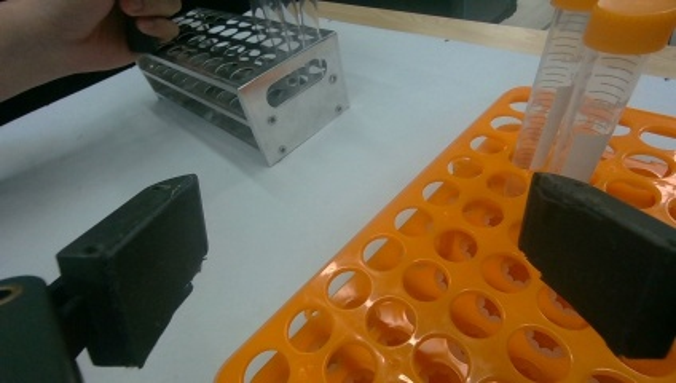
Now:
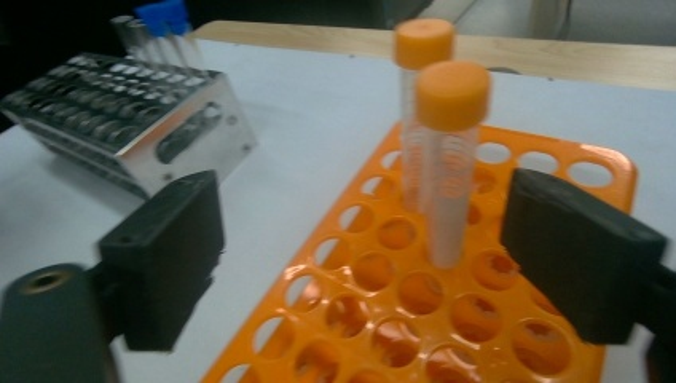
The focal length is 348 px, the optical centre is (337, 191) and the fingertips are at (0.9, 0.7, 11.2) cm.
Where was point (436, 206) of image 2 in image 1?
[573, 143]
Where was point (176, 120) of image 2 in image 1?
[288, 68]
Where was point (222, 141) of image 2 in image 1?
[321, 97]
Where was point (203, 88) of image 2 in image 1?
[314, 43]
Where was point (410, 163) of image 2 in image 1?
[535, 109]
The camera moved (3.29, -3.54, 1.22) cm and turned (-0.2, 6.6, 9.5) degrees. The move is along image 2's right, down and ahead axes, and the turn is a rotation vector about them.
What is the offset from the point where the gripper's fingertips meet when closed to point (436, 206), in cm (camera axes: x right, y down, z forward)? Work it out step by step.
In image 1: (573, 143)
Lens distortion: small
Corrected for the turn = (573, 143) rotated by (0.2, -6.6, -9.5) degrees = (509, 112)
Disparity in y = 112 − 206 = -94 px
Pixels from centre = 112 − 191 = -79 px
Depth = (focal length × move down − pixels from centre × move ahead) / disparity = (348 × (-3.54) − (-79) × 1.22) / (-94) = (-1231.92 − (-96.38)) / (-94) = -1135.54 / (-94) = 12.1 cm
Right of the camera = (x − centre x) × depth / focal length = (436 − 337) × 12.1 / 348 = 3.4 cm
Down from the camera = (y − centre y) × depth / focal length = (206 − 191) × 12.1 / 348 = 0.5 cm
From the fingertips = (right, down, depth) − fingertips = (3.4, 0.5, 12.1) − (0.9, 0.7, 11.2) = (2.5, -0.2, 0.9) cm
Is that point where the fingertips would close? maybe
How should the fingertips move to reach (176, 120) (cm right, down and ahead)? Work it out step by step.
In image 1: (288, 68)
Lens distortion: small
Corrected for the turn = (288, 68) rotated by (0.2, -6.6, -9.5) degrees = (226, 77)
Disparity in x = 226 − 176 = 50 px
Pixels from centre = 226 − 337 = -111 px
Depth = (focal length × move right − pixels from centre × move ahead) / disparity = (348 × 3.29 − (-111) × 1.22) / 50 = (1144.92 − (-135.42)) / 50 = 1280.34 / 50 = 25.6 cm
Right of the camera ≈ -12.0 cm
Down from the camera ≈ -5.2 cm
From the fingertips = (right, down, depth) − fingertips = (-12.0, -5.2, 25.6) − (0.9, 0.7, 11.2) = (-12.9, -5.9, 14.4) cm
Is that point where the fingertips would close? no
